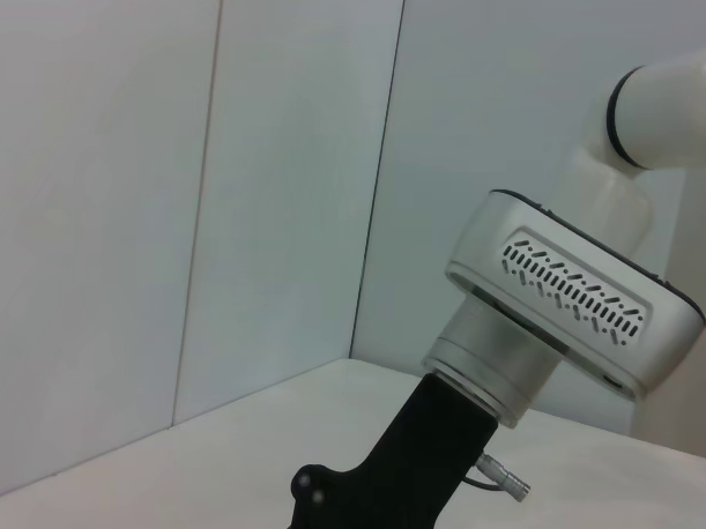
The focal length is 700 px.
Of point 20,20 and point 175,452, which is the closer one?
point 20,20

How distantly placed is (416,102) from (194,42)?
428 millimetres

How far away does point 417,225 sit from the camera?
1000 millimetres

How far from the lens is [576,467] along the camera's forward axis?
0.766 meters

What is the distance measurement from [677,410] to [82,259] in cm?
122.1

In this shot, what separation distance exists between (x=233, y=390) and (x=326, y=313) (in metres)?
0.208

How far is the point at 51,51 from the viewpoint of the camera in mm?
483

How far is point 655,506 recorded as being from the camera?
0.696 meters

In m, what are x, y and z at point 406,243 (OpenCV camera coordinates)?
(0.076, -0.031, 1.010)

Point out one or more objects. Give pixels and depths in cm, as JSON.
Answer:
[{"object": "white wall", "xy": [279, 161], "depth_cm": 76.9}]

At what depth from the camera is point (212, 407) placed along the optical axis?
0.761m

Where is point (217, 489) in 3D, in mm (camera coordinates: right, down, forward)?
(-114, 190, 596)

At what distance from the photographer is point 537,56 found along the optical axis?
90.0 cm

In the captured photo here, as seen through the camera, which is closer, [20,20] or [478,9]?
[20,20]

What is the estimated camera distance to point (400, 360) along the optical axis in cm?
103.3

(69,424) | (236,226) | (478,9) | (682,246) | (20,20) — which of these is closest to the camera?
(20,20)

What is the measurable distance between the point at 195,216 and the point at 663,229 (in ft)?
1.922

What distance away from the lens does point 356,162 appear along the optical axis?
940 millimetres
